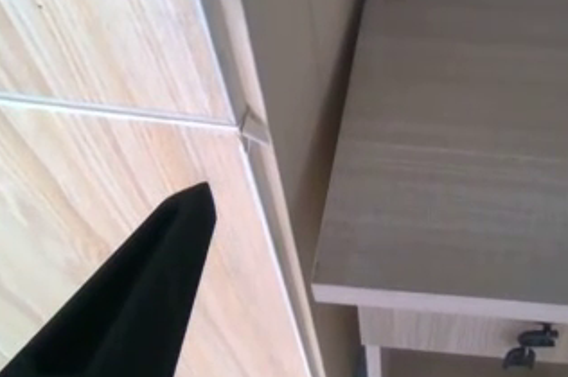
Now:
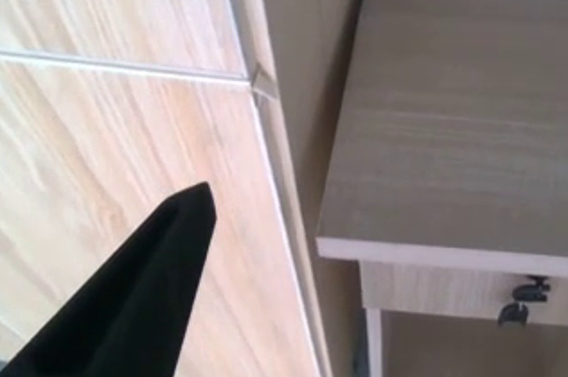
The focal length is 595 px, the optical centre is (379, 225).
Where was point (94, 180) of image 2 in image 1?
[78, 217]
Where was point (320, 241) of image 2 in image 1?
[315, 287]
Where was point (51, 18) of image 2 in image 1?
[23, 62]
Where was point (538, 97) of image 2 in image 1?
[545, 128]
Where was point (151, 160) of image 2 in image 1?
[137, 200]
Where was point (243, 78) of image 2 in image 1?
[231, 123]
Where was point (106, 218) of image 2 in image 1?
[93, 253]
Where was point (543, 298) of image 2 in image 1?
[551, 344]
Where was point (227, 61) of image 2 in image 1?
[213, 107]
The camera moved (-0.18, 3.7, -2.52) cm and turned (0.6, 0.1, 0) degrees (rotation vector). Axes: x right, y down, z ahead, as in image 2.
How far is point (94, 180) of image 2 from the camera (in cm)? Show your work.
Same point in image 1: (78, 217)
Lens distortion: small
With the camera's turn undone = (78, 217) rotated by (-0.6, -0.1, 0) degrees = (77, 223)
Shift in y = 223 - 180 = 43 px
Pixels from centre = 223 - 225 = -2 px
Depth = (focal length × move down - pixels from centre × move ahead) / shift = (595 × 3.7 - (-2) × (-2.52)) / 43 = (2201.5 - 5.04) / 43 = 2196.46 / 43 = 51.1 cm
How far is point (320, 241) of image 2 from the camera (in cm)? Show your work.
Same point in image 1: (315, 287)
Lens distortion: small
With the camera's turn undone = (315, 287) rotated by (-0.6, -0.1, 0) degrees = (314, 293)
Shift in y = 293 - 241 = 52 px
Pixels from centre = 293 - 225 = 68 px
Depth = (focal length × move down - pixels from centre × move ahead) / shift = (595 × 3.7 - 68 × (-2.52)) / 52 = (2201.5 - (-171.36)) / 52 = 2372.86 / 52 = 45.6 cm
